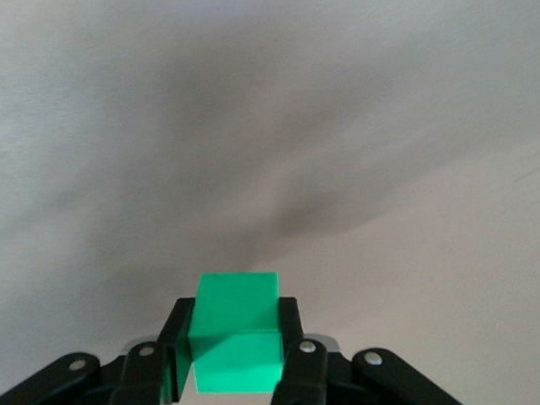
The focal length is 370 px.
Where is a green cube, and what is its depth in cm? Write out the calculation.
Location: (235, 331)
Opposite edges: (188, 333), (281, 333)
Size in the image = 281 - 188 = 93 px
Real size: about 3.4 cm
Distance from the camera = focal length * real size / size in the image = 370 * 3.4 / 93 = 13.5 cm
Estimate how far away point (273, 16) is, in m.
0.165
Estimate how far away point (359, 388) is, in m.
0.103
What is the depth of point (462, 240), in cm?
22.6
